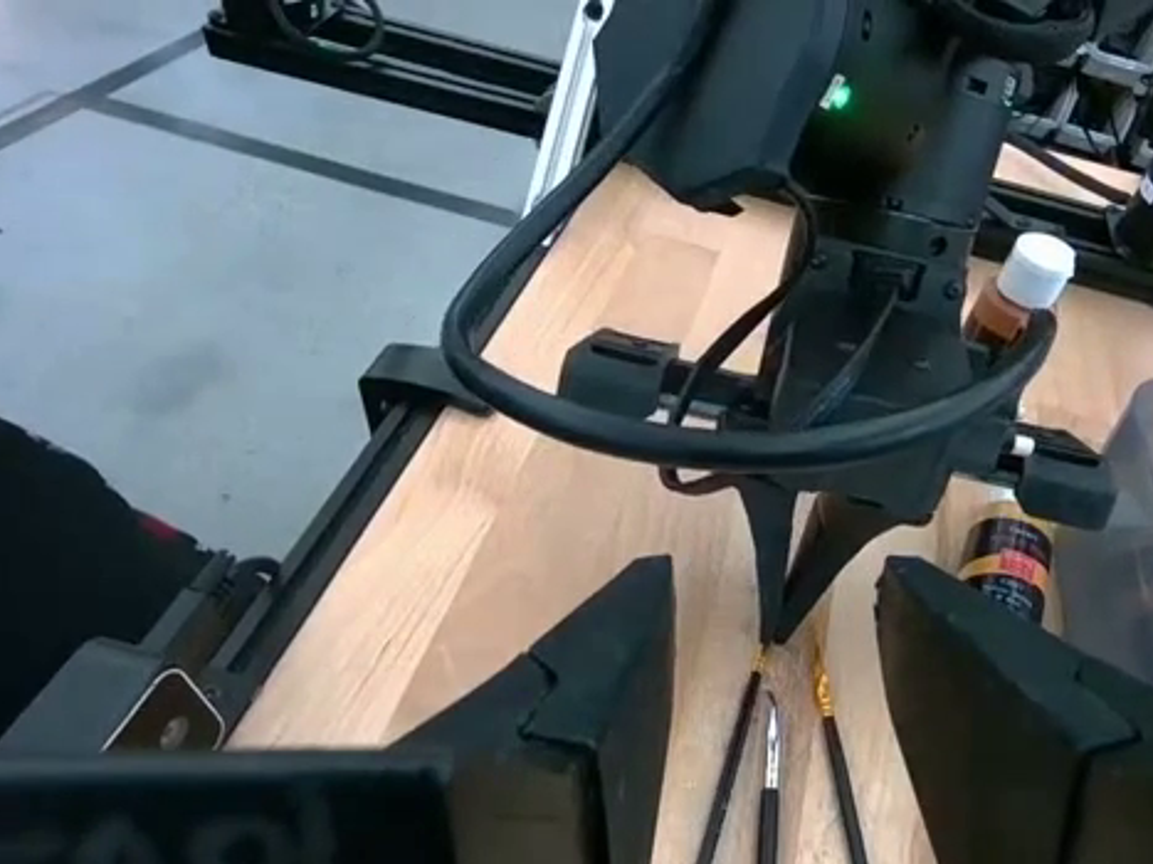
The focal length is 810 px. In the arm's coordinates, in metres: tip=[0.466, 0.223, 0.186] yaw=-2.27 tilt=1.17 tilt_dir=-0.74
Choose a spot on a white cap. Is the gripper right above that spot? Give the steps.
White cap: at (1035, 267)
Spot straight below the gripper: below the image
Error right in the image: about 0.138 m
Error up in the image: about 0.229 m
Image right, in the arm's axes = (cos(yaw), sin(yaw)) = (cos(-2.27), sin(-2.27)) = (-0.644, -0.765)
Image up, in the arm's axes = (-sin(yaw), cos(yaw)) = (0.765, -0.644)
Move = error right * image right + error up * image up = 0.138 * (-0.644, -0.765) + 0.229 * (0.765, -0.644) = (0.086, -0.253) m
Goal = tip + move = (0.466, 0.223) + (0.086, -0.253) = (0.552, -0.030) m
Distance to move = sqrt(0.086^2 + (-0.253)^2) = 0.267 m
Lined up (within 0.02 m)? 0.267 >= 0.02, so no
